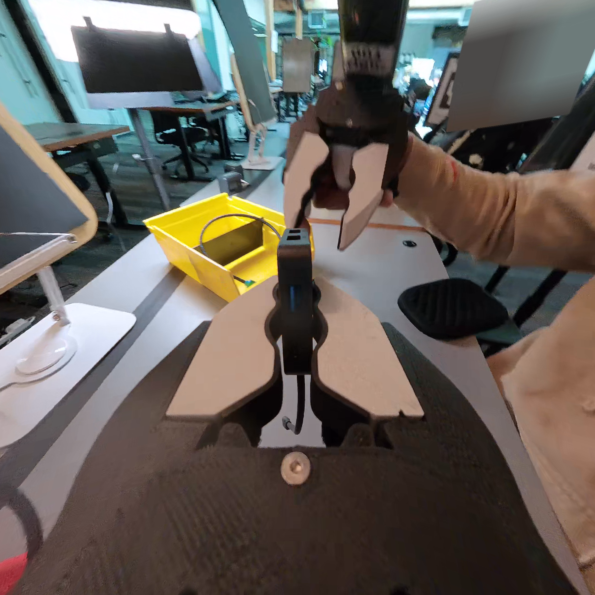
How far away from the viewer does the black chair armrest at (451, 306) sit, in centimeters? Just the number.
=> 44.6
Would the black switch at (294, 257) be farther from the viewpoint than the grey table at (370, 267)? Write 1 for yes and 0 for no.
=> 0
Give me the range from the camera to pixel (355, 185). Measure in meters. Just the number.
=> 0.198
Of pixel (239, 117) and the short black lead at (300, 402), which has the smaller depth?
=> short black lead at (300, 402)
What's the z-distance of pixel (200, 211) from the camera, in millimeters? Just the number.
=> 601
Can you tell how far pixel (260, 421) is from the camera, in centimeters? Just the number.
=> 7.4
